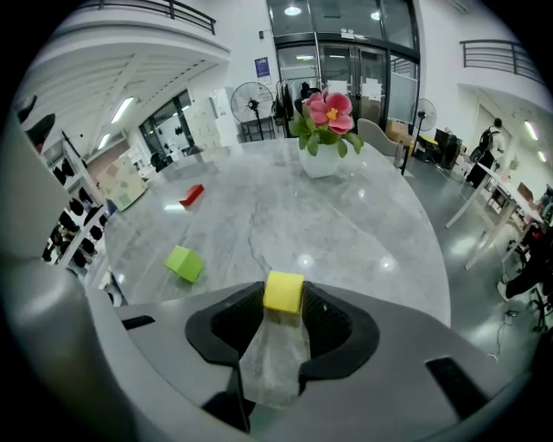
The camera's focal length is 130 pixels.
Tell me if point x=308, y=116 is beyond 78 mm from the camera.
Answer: yes
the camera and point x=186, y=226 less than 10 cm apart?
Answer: no
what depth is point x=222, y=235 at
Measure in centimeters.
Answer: 18.0 cm
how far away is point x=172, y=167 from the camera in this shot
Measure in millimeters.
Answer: 617 mm
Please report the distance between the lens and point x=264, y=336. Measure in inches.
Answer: 3.7 in
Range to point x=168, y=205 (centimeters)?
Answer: 27.8 cm
